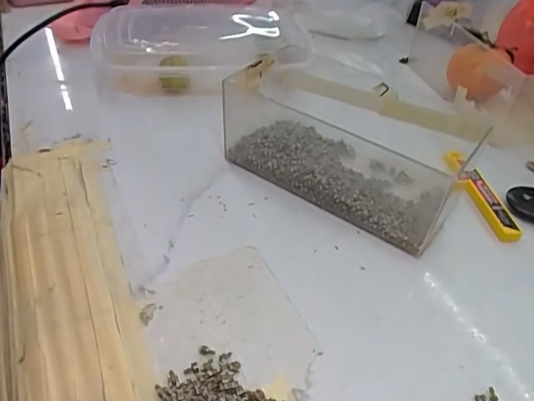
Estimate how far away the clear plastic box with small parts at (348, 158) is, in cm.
37.3
